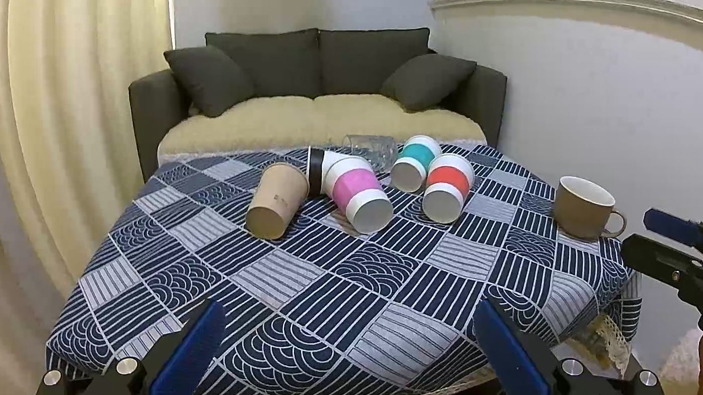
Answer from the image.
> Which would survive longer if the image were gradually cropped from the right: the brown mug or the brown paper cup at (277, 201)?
The brown paper cup.
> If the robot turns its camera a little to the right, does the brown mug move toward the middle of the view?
Yes.
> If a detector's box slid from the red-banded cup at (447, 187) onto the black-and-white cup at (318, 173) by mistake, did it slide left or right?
Left.
